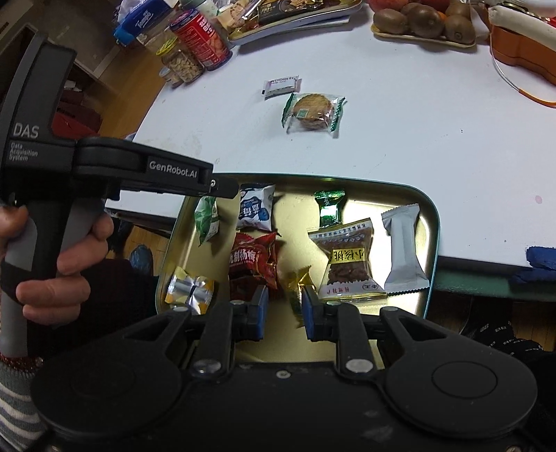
Scanning upward from the bottom edge of the image, which of the blue-and-white packet near [254, 208] or the wrapped round biscuit do you hit last? the wrapped round biscuit
Does a band rising from the image's bottom edge touch the wrapped round biscuit before it touches the blue-and-white packet near [254, 208]? no
